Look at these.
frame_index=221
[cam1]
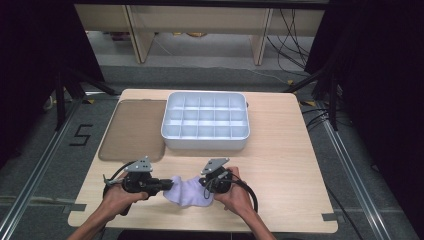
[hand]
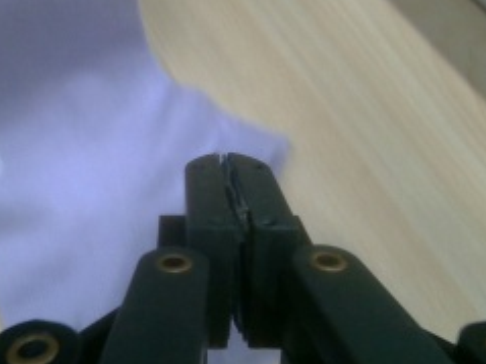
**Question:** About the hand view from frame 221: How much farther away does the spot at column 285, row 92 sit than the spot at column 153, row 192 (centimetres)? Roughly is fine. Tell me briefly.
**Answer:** 4 centimetres, approximately.

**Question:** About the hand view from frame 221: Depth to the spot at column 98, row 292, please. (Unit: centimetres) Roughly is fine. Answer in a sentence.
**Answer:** Its depth is about 11 centimetres.

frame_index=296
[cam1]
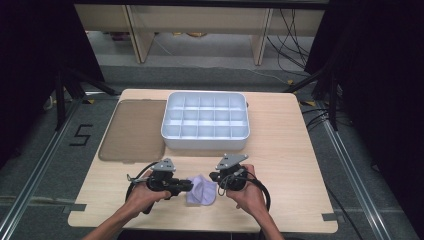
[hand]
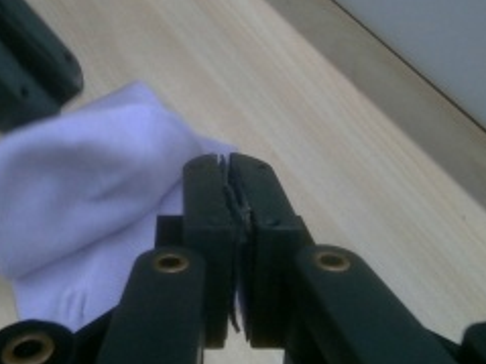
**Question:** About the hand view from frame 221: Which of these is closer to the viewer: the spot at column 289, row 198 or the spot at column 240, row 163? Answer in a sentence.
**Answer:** The spot at column 240, row 163 is closer to the camera.

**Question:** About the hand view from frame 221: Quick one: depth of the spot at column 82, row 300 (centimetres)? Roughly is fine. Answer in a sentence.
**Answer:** Its depth is about 11 centimetres.

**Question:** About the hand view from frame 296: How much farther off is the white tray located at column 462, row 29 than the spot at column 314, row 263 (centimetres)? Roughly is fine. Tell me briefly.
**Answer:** Looks like 11 centimetres.

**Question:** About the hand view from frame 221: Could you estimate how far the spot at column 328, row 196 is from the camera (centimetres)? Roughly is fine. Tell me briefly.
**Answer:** Close to 15 centimetres.

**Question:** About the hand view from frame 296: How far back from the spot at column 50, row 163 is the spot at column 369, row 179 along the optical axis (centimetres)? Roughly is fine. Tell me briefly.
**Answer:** Just about 7 centimetres.

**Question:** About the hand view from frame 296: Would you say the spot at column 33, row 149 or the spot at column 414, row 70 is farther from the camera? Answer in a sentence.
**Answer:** The spot at column 414, row 70 is the more distant one.

